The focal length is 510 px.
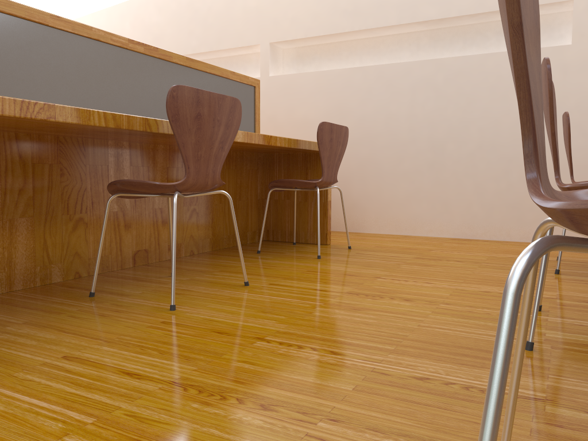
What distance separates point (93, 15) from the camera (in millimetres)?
4925

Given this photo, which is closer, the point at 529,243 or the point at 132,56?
the point at 132,56

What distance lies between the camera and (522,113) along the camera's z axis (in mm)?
394

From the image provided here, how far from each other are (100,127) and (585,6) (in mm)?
2899

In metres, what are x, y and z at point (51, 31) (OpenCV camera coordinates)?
(-0.92, -0.72, 1.94)

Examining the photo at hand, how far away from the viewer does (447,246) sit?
3026mm

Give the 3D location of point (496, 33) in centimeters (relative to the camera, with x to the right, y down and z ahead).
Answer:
(137, -127, 344)

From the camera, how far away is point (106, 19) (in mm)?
4848

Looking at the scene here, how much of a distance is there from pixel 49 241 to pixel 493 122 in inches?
106

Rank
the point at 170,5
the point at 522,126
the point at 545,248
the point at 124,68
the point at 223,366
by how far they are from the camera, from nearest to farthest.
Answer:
the point at 545,248, the point at 522,126, the point at 223,366, the point at 124,68, the point at 170,5

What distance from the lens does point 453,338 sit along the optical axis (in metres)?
1.29

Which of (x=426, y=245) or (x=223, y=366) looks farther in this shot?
(x=426, y=245)

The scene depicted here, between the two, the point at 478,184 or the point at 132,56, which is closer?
the point at 132,56

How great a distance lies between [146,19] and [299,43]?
5.07 ft

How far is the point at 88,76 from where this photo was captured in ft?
6.87

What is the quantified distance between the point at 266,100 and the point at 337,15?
0.84m

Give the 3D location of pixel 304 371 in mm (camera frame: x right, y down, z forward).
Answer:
(21, 317, 1066)

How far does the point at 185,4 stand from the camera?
14.4ft

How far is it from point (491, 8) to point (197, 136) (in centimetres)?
249

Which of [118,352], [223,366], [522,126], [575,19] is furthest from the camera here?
[575,19]

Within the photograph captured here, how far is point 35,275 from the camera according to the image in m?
1.88

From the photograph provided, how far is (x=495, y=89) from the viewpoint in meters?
3.27

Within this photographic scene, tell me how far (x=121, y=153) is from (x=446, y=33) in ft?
8.25
